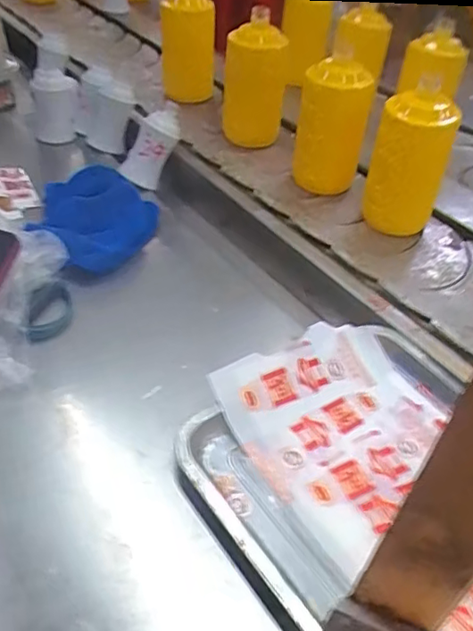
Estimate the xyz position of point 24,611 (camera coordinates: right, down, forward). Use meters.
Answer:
(-0.133, 0.187, 0.365)

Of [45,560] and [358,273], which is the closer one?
[45,560]

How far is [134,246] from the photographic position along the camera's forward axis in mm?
670

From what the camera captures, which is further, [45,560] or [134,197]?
[134,197]

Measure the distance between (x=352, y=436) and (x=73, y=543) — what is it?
23.9cm

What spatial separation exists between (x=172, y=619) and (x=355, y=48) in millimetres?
662

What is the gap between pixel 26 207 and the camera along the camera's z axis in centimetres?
72.1

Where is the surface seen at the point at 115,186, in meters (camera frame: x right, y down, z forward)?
(-0.147, -0.157, 0.685)

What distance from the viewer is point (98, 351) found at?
1.906 ft

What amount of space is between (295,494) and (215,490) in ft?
0.209

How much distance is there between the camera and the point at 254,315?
65.8 centimetres

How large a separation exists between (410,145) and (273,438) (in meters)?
0.396

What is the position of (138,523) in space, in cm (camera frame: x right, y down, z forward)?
(-7.1, 15.1, 41.6)

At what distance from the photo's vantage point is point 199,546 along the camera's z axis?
0.409 metres

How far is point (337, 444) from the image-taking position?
48.5cm

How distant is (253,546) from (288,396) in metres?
0.142

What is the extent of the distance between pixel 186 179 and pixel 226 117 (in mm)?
147

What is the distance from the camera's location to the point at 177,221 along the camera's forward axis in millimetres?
737

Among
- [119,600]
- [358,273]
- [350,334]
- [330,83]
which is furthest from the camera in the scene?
[330,83]

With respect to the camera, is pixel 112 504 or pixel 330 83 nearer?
pixel 112 504

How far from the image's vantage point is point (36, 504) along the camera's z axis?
416mm

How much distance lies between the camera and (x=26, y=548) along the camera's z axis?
0.391 metres

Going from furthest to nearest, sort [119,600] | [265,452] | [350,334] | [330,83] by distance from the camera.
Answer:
[330,83] → [350,334] → [265,452] → [119,600]
